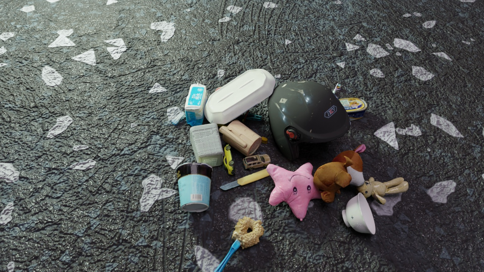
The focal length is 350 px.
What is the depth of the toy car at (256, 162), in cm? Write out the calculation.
Opposite edges: (243, 164), (270, 159)
Real size parallel to the image plane ≈ 8.8 cm
Size in pixels = sqrt((270 - 243)^2 + (164 - 159)^2) = 27 px
Depth = focal length * real size / size in pixels = 350 * 8.8 / 27 = 114.1 cm
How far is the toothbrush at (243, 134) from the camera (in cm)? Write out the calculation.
Opposite edges: (223, 125), (256, 149)
Real size parallel to the image plane ≈ 14.2 cm
Size in pixels = sqrt((256 - 223)^2 + (149 - 125)^2) = 41 px
Depth = focal length * real size / size in pixels = 350 * 14.2 / 41 = 121.2 cm
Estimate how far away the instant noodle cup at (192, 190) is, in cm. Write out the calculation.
Opposite edges: (194, 162), (194, 212)
Real size parallel to the image plane ≈ 14.2 cm
Size in pixels = 212 - 162 = 50 px
Depth = focal length * real size / size in pixels = 350 * 14.2 / 50 = 99.4 cm
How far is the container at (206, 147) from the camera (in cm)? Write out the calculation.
Opposite edges: (202, 124), (211, 166)
Real size parallel to the image plane ≈ 13.6 cm
Size in pixels = sqrt((211 - 202)^2 + (166 - 124)^2) = 43 px
Depth = focal length * real size / size in pixels = 350 * 13.6 / 43 = 110.7 cm
